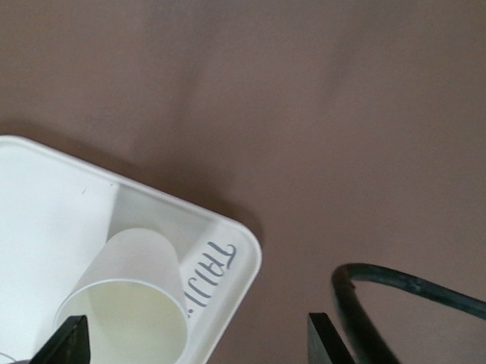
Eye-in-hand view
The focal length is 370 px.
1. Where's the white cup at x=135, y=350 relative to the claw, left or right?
left
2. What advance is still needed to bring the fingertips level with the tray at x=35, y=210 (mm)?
106
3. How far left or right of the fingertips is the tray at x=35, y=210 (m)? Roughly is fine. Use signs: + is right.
-0.12
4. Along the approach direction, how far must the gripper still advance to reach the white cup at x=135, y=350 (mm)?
43
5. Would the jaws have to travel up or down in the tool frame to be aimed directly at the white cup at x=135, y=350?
down
